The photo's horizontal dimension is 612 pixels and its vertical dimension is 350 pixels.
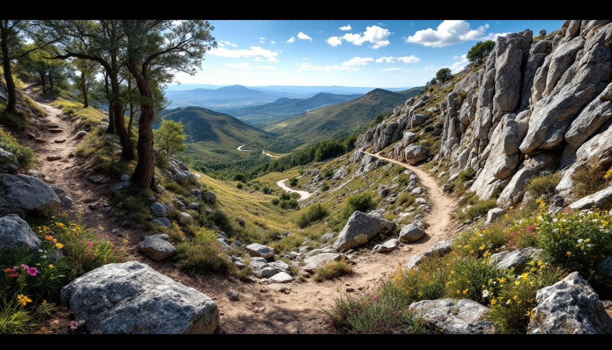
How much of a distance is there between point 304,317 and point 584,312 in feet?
21.7

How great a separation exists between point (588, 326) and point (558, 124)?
1657 centimetres

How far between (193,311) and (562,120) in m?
21.5

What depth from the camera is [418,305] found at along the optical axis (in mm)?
6699

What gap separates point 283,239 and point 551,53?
28.2m

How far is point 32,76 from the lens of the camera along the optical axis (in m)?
61.8

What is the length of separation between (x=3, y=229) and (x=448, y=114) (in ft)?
171

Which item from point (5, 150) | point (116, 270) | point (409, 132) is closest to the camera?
point (116, 270)

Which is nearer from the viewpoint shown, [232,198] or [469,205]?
[469,205]

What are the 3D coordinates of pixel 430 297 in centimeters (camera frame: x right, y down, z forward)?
(368, 364, 730)

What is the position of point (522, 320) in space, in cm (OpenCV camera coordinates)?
(421, 283, 478)

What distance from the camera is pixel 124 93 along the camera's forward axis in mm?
15531

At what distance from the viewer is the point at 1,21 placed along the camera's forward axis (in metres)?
22.3

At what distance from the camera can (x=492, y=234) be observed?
31.0 ft

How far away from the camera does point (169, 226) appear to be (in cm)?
1474

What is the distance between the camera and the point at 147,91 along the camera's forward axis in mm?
16484

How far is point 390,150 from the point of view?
205ft

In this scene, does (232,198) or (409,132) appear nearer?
(232,198)

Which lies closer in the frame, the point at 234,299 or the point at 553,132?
the point at 234,299

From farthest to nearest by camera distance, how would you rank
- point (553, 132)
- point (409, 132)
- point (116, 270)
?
point (409, 132) > point (553, 132) > point (116, 270)

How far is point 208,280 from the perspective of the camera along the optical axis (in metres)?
10.3

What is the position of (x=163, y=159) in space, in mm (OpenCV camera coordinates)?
(-14678, -1569, 25312)

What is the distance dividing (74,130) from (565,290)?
1544 inches
